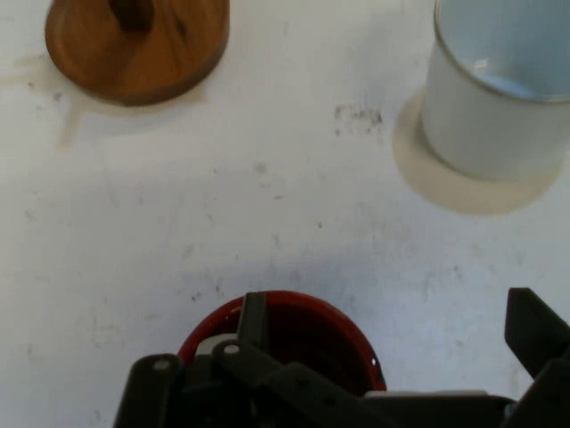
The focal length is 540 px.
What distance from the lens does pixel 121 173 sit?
1.290ft

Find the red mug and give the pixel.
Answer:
[288,342]

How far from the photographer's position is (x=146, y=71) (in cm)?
40.7

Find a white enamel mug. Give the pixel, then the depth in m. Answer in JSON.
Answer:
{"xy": [500, 98], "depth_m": 0.272}

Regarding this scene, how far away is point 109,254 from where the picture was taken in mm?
369

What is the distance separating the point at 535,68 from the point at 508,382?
0.206m

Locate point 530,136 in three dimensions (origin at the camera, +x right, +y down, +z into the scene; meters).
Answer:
(0.133, -0.042, 0.296)

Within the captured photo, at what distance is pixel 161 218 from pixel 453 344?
207 millimetres

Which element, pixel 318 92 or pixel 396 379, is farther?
pixel 318 92

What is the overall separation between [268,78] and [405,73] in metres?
0.102

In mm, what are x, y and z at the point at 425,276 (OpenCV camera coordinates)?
(87, 39, 336)

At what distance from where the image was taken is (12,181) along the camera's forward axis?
40.2 cm

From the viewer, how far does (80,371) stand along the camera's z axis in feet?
1.111

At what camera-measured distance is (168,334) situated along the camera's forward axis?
341 millimetres

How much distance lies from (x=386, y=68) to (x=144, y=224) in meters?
0.209

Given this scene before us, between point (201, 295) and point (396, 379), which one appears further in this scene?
point (201, 295)

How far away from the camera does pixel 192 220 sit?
0.371 metres

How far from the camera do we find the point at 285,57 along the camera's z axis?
1.366ft

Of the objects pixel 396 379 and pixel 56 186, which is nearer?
pixel 396 379
